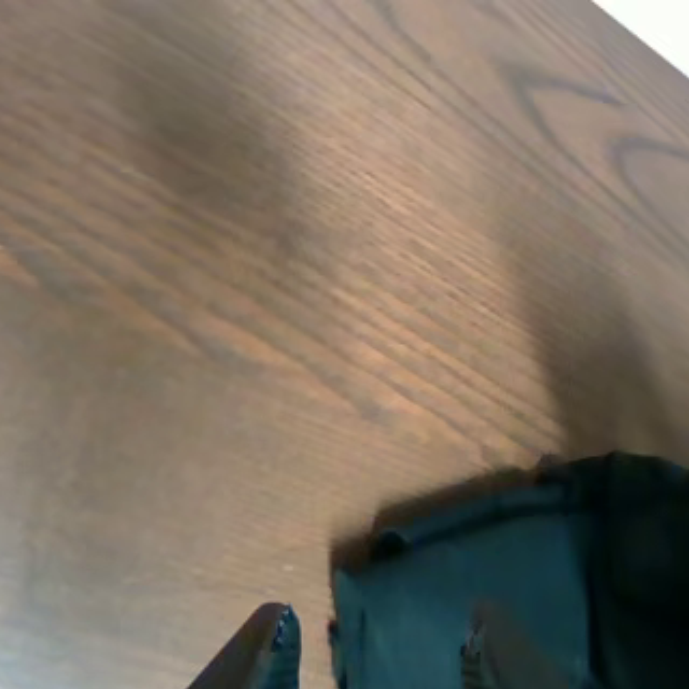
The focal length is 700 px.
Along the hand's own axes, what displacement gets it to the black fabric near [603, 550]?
13.0 centimeters right, 17.6 centimeters down, 23.5 centimeters forward

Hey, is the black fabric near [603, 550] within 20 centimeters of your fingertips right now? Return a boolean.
false

